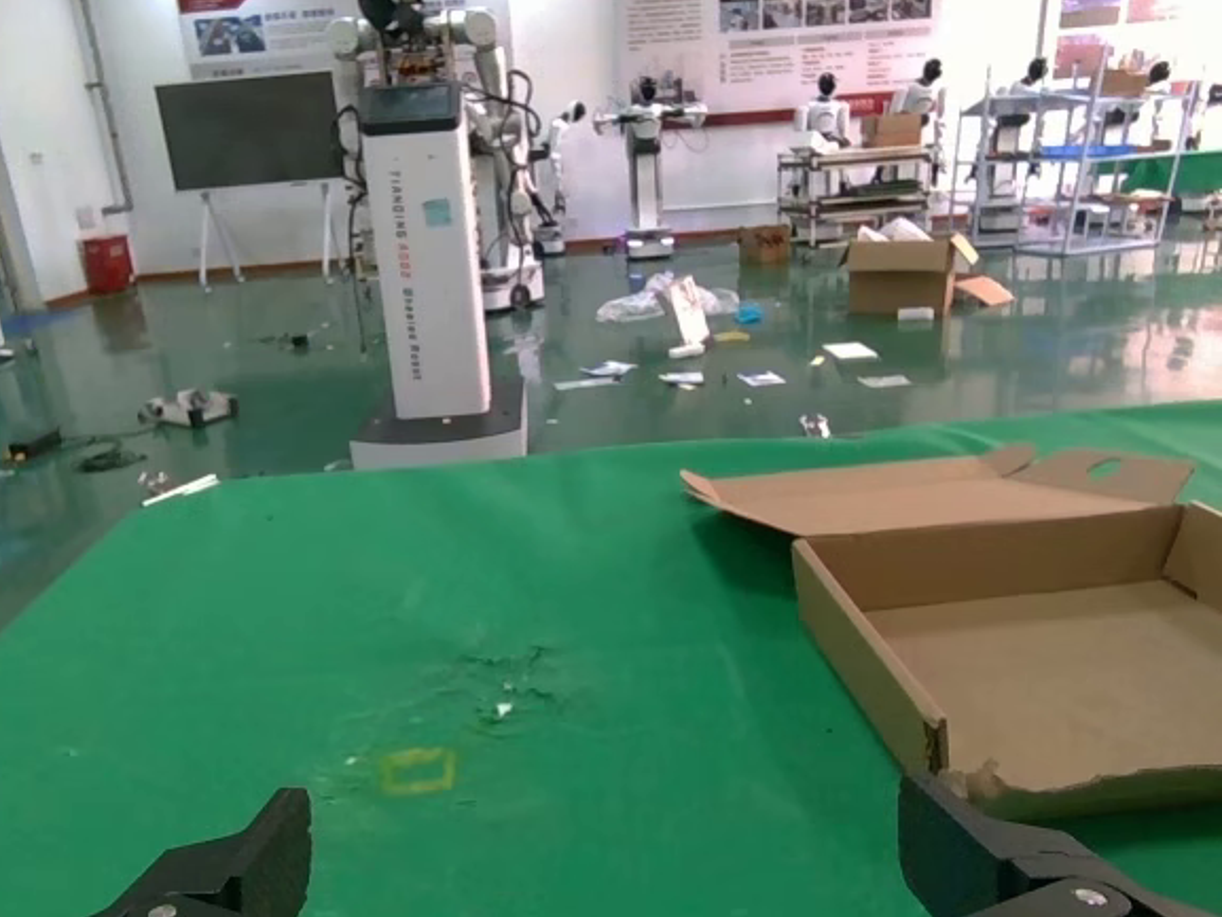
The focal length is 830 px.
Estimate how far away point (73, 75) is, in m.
5.95
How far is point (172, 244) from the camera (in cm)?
642.3
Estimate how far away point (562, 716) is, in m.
0.45
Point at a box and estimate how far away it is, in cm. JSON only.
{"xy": [899, 128], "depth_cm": 538.3}
